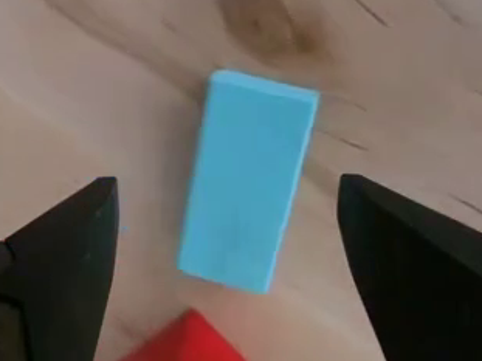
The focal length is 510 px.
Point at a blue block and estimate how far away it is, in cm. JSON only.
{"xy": [258, 124], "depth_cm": 13.9}
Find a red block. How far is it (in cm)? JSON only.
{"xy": [185, 358], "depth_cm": 15.1}
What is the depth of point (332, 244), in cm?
15.7
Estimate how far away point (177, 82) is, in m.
0.15
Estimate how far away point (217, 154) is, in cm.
14.2
